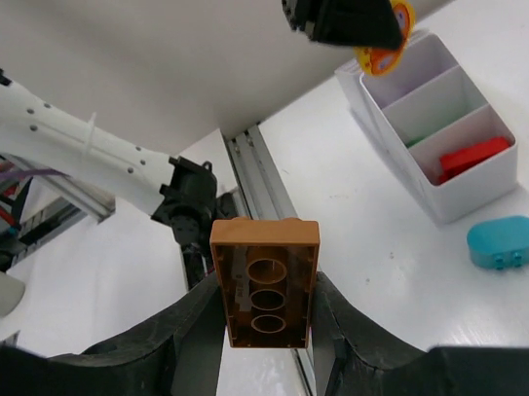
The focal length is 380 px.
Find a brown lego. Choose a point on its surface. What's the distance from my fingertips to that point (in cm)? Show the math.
Where the fingertips would meet: at (268, 280), depth ≈ 14.9 cm
Brown lego: at (265, 258), depth ≈ 11.6 cm
Ahead = object depth - fingertip depth = 11.6 - 14.9 = -3.3 cm
Right of the fingertips ≈ 0.0 cm
Down from the fingertips ≈ -1.1 cm
Straight-line distance = √(ahead² + right² + down²) = √((-3.3)² + 0.0² + (-1.1)²) = 3.5 cm
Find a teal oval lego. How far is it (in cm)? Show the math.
Pixel: (505, 242)
Edges: (501, 218), (507, 267)
Apparent size = √((507 - 501)² + (267 - 218)²) = 49 px
True size ≈ 4.7 cm
Distance from the camera = focal length × true size / apparent size = 380 × 4.7 / 49 = 36.4 cm
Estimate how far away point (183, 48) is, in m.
0.649
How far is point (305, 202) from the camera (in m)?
0.556
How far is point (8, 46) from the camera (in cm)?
58.2
